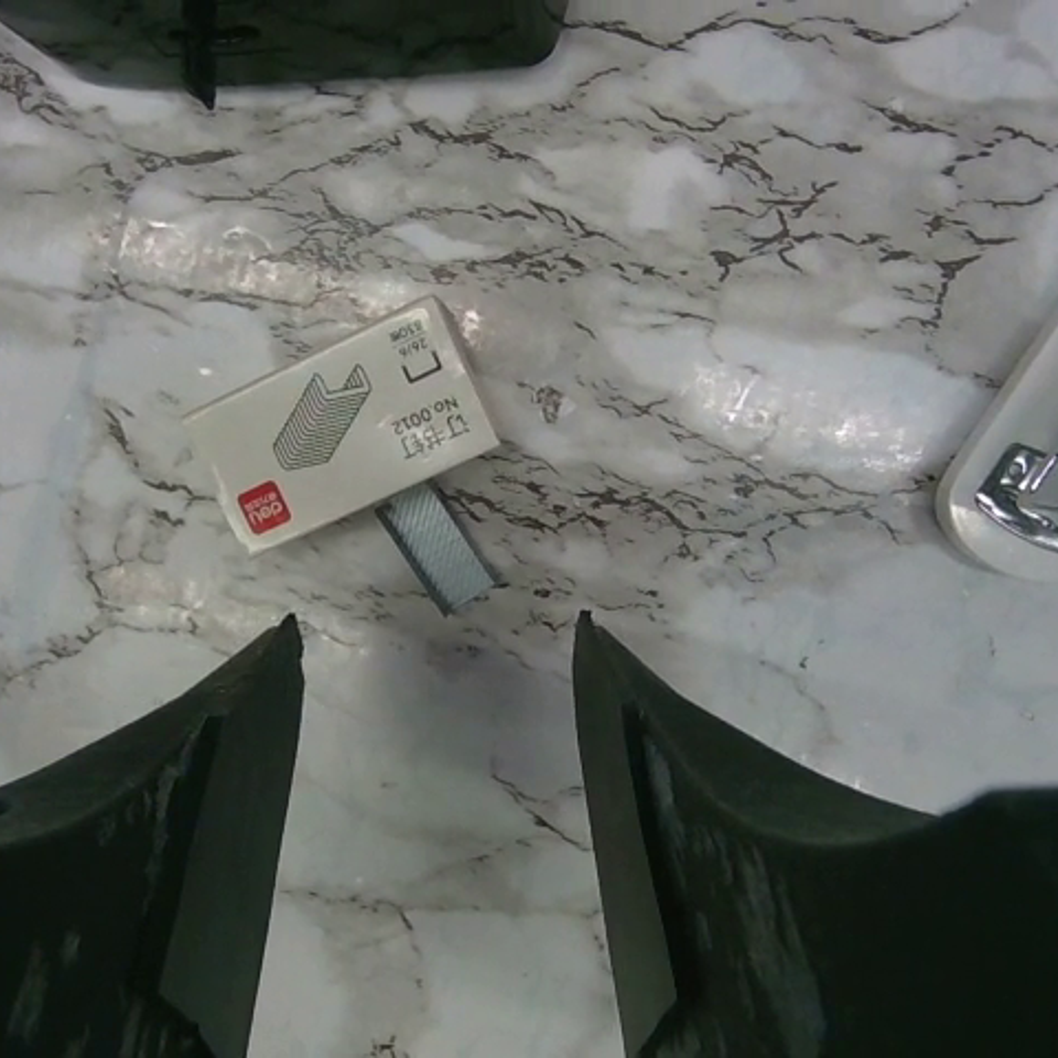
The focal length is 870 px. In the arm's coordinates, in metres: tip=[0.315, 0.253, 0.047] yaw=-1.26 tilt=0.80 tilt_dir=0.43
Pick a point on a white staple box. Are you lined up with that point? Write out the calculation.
White staple box: at (342, 422)
Going straight down, the gripper lands at: (459, 616)
Offset right in the picture ≈ -0.020 m
Offset up in the picture ≈ 0.039 m
Picture right, in the arm's axes = (cos(yaw), sin(yaw)) = (cos(-1.26), sin(-1.26)) = (0.306, -0.952)
Picture up, in the arm's axes = (-sin(yaw), cos(yaw)) = (0.952, 0.306)
Move = offset right * picture right + offset up * picture up = -0.020 * (0.306, -0.952) + 0.039 * (0.952, 0.306) = (0.031, 0.031) m
New position = tip + move = (0.315, 0.253) + (0.031, 0.031) = (0.346, 0.284) m
Length of the move = sqrt(0.031^2 + 0.031^2) = 0.044 m
Lined up (within 0.02 m)? 0.044 >= 0.02, so no
